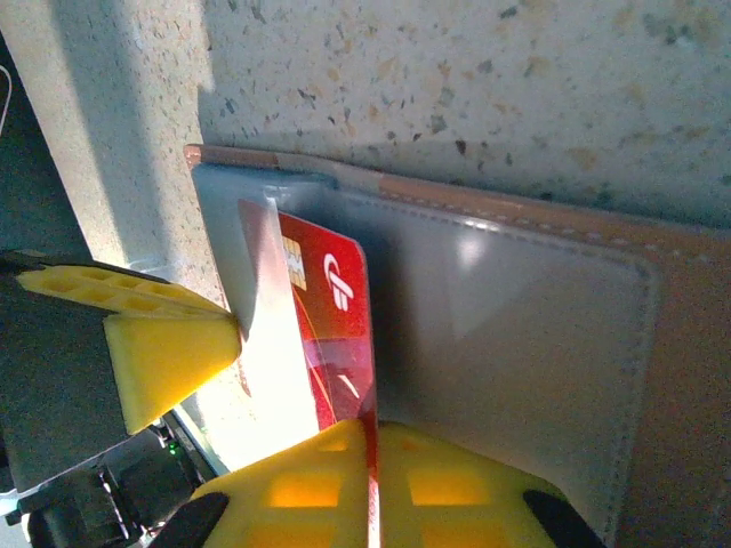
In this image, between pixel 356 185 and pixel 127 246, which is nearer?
pixel 356 185

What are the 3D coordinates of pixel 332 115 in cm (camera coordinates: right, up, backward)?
(-0.7, 3.3, -9.1)

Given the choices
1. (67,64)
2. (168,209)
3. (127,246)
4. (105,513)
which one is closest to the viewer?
(168,209)

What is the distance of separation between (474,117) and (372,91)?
23 millimetres

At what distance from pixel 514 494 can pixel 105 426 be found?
4.34 inches

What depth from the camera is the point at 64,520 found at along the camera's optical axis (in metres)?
0.372

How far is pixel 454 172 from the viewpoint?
0.239 ft

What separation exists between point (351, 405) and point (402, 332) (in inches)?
0.83

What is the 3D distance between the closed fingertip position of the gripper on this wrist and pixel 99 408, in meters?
0.079

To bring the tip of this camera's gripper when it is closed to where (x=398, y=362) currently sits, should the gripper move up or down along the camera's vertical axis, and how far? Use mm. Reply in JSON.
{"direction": "up", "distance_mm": 17}

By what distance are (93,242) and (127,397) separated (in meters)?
0.470

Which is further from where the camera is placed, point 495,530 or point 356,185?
point 356,185

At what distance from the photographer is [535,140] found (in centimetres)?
6.0

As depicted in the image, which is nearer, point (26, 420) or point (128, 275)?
point (26, 420)

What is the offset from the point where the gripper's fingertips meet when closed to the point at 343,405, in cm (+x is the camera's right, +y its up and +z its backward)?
(-0.7, 0.6, -0.8)

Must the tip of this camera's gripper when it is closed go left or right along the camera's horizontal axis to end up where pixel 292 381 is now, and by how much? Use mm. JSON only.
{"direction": "left", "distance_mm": 22}

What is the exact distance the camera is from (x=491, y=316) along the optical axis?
7.2 cm

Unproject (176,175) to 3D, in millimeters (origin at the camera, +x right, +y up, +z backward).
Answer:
(-79, 43, -184)

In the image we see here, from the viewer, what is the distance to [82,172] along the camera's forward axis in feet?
1.261

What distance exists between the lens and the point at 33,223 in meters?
0.581

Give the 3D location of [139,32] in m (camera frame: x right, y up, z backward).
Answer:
(-0.082, 0.089, -0.159)

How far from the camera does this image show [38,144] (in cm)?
55.4

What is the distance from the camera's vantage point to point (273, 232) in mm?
99

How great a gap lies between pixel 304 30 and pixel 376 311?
5.9 cm

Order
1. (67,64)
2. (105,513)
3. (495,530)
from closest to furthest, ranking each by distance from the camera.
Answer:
1. (495,530)
2. (67,64)
3. (105,513)

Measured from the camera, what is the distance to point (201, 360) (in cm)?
13.5

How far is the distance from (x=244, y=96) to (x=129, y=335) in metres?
0.070
